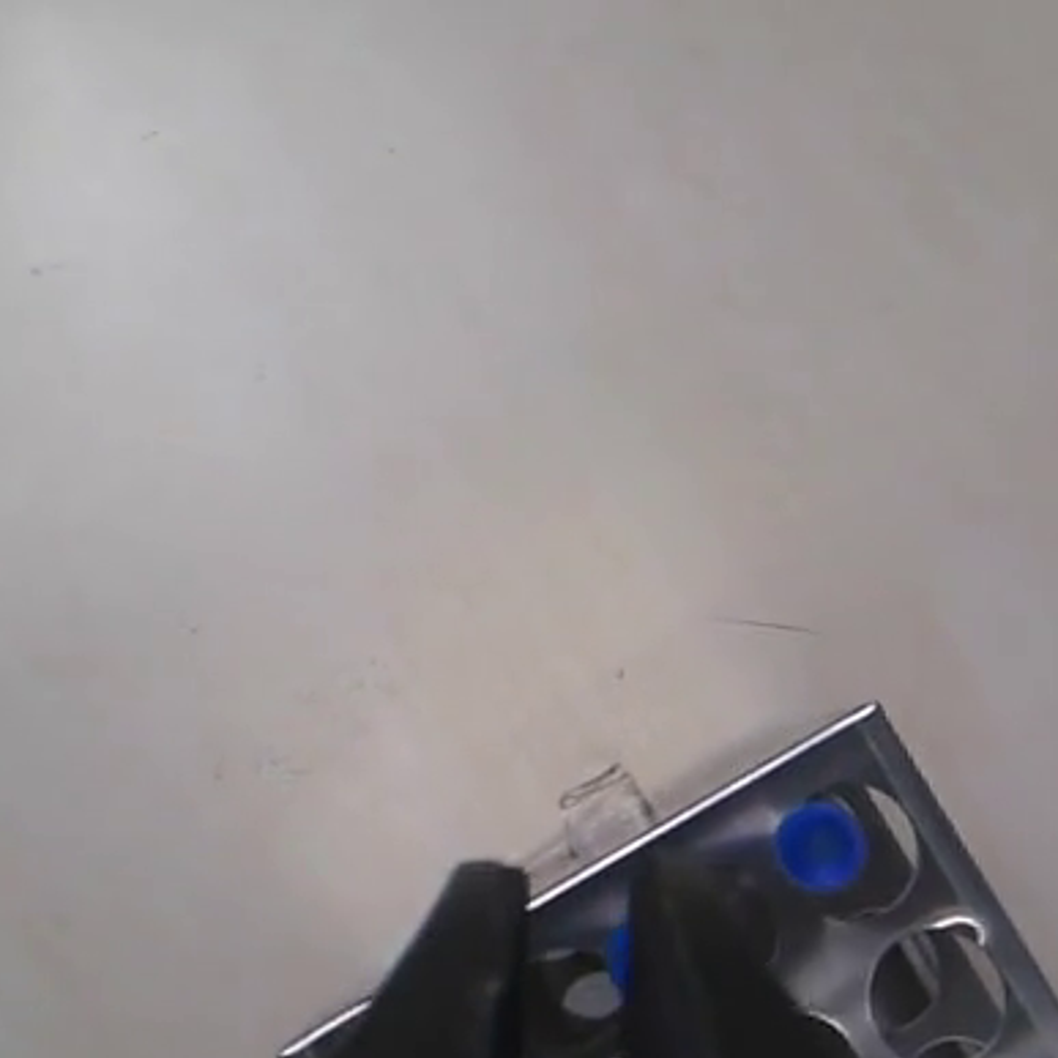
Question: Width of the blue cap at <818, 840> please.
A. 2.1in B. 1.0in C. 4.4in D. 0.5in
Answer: D

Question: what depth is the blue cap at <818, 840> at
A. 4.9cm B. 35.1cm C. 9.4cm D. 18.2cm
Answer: D

